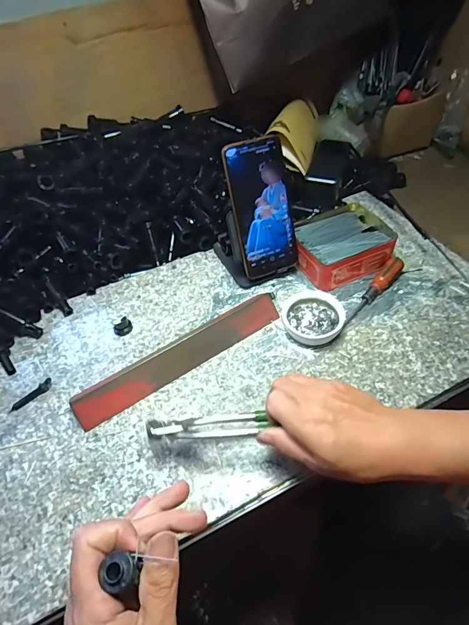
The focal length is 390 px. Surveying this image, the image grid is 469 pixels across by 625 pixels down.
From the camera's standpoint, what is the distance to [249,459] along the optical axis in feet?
1.27

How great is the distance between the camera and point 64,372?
473mm

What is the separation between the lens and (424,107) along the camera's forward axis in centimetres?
79.5

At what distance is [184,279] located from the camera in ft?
1.87

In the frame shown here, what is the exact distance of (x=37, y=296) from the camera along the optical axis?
0.55 metres

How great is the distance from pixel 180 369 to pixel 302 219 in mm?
286

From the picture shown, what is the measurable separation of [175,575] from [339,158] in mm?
634

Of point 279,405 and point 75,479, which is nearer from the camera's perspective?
point 279,405

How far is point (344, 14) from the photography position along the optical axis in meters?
0.62

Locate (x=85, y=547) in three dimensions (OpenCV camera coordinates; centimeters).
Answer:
(-8.0, 12.6, 21.1)

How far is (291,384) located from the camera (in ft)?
1.17

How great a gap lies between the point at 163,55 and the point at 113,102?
11.0 cm

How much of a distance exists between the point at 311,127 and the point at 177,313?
1.509 ft

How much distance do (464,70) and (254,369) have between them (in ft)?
2.49

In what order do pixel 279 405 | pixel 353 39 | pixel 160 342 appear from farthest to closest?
pixel 353 39 → pixel 160 342 → pixel 279 405

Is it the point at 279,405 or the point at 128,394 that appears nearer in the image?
the point at 279,405

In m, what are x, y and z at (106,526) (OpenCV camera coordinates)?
(-0.072, 0.121, 0.222)

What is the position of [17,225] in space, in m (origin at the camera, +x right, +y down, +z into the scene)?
(-0.302, -0.121, 0.549)

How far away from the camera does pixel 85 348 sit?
499mm

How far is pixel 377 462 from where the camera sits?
307 mm

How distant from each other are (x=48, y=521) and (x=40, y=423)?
107mm

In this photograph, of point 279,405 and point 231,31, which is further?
point 231,31

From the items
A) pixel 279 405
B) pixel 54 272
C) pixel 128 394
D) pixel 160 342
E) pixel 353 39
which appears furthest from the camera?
pixel 353 39
